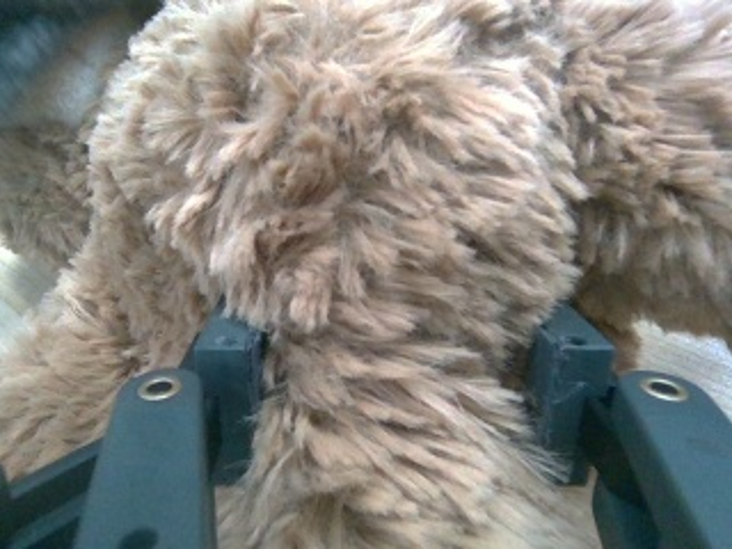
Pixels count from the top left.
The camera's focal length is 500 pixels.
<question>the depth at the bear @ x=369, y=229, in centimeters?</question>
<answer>It's 7.6 cm away.</answer>
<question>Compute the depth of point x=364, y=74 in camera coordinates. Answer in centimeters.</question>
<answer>7.5 cm, roughly.</answer>
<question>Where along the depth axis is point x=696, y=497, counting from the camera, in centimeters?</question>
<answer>5.2 cm from the camera.</answer>
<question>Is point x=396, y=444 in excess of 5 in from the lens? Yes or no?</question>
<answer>No</answer>
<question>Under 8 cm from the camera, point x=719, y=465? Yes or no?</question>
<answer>Yes</answer>
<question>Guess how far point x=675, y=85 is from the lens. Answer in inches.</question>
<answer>The camera is 3.2 in from point x=675, y=85.</answer>
